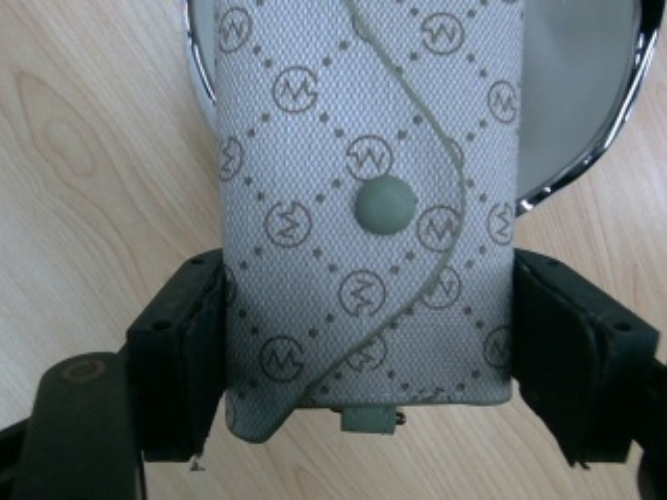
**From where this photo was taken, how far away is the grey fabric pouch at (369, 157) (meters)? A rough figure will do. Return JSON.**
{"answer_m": 0.08}

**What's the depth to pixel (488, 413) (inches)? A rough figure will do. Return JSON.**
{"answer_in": 10}

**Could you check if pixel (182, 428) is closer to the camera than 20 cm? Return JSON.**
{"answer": true}

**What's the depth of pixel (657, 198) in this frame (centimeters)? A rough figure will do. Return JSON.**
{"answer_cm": 27}

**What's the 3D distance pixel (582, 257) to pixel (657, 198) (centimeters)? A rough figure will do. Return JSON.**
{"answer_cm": 6}

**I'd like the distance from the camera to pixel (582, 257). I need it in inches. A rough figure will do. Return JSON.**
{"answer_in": 10}

